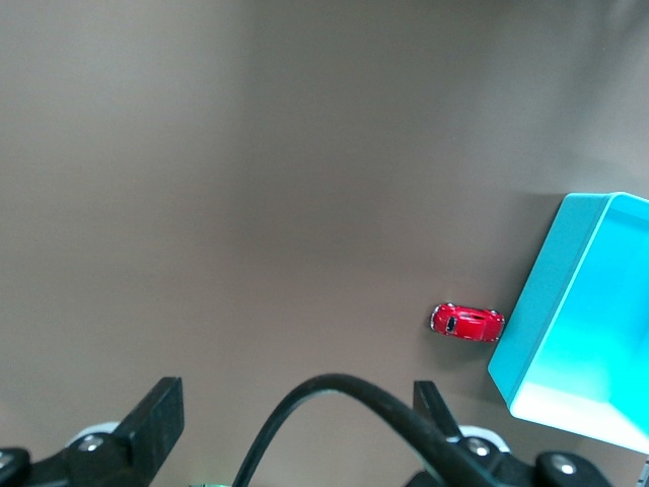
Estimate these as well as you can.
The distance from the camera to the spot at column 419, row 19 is 0.468 m.
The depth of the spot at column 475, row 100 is 0.490 m.
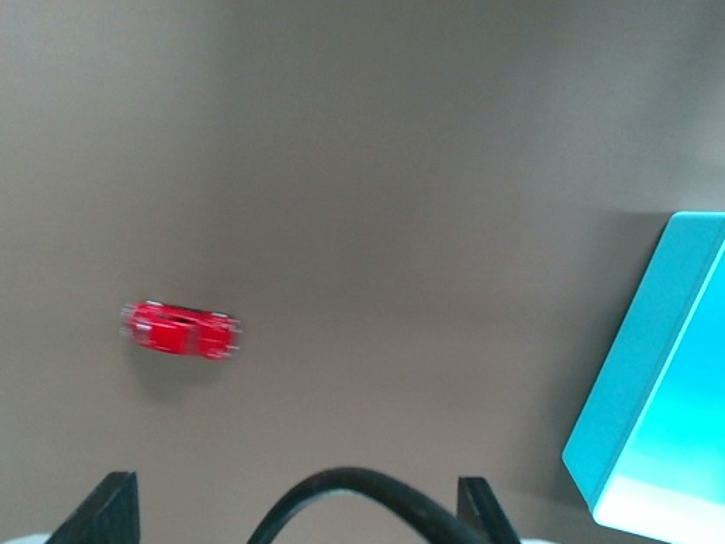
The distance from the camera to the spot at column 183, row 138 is 0.489 m.
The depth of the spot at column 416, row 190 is 0.511 m.
